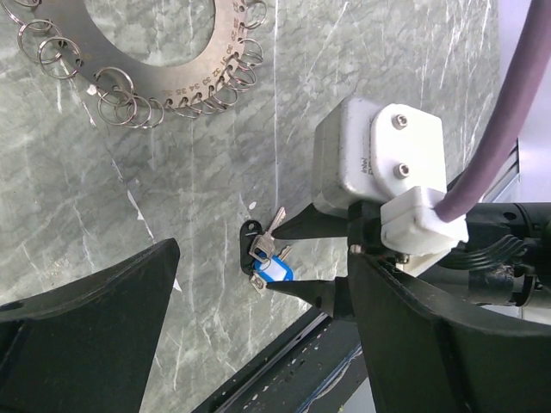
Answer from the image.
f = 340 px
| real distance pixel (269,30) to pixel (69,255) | 22.2 cm |
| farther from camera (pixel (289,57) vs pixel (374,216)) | pixel (289,57) |
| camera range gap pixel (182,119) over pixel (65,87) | 4.5 cm |
